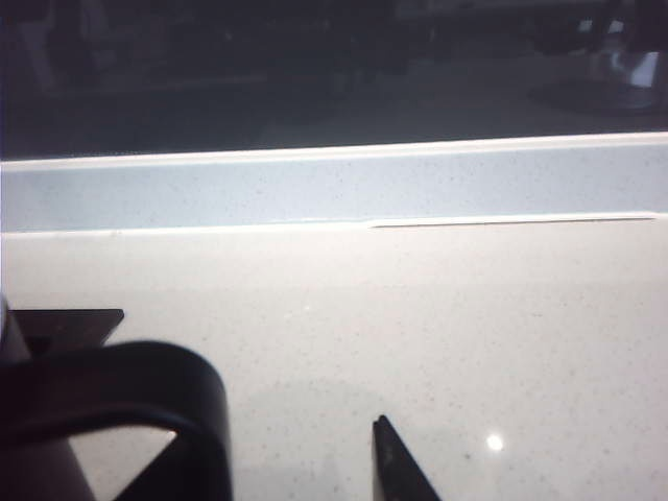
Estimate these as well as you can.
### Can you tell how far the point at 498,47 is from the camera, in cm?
31.8 cm

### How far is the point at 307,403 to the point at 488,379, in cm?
8.0 cm

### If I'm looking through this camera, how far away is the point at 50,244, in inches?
14.3 in

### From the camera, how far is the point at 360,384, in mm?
210 mm

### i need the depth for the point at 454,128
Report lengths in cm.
34.4 cm

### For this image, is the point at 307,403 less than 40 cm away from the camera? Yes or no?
Yes

